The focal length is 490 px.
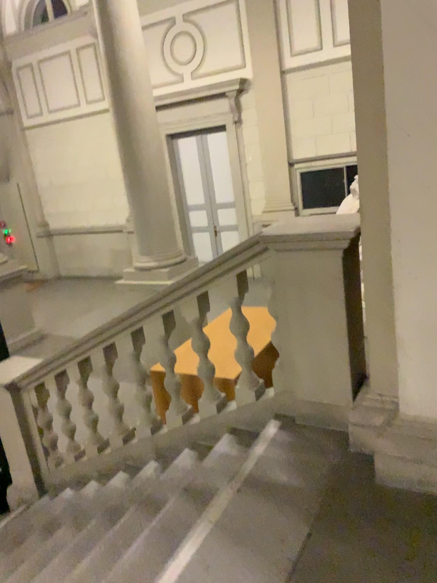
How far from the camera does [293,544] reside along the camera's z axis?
1787 mm

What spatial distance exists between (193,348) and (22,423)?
6.20 ft

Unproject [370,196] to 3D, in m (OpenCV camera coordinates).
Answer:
(0.61, -0.36, 1.94)

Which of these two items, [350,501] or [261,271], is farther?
[261,271]

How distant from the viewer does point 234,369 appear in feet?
12.7

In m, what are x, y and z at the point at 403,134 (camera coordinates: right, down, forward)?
(0.64, -0.52, 1.67)

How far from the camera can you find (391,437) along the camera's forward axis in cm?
201

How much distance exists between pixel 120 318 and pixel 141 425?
978 mm

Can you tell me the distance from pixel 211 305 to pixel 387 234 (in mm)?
1127

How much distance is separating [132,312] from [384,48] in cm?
199

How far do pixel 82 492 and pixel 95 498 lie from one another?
30cm

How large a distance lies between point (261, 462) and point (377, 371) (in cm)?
70

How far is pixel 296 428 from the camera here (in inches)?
99.6

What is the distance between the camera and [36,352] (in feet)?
14.1

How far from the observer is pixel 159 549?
2059mm

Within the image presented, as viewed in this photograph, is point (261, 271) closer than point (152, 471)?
Yes

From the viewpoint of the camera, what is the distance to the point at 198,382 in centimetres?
373

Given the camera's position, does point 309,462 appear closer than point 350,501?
No

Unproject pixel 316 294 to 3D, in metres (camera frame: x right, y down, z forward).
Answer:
(0.46, 0.04, 2.28)

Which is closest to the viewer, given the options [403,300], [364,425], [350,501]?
[403,300]

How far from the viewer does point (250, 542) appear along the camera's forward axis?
1.83 metres

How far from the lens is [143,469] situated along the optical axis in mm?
3195

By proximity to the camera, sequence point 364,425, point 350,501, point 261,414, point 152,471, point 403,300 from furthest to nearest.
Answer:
point 152,471 → point 261,414 → point 364,425 → point 350,501 → point 403,300
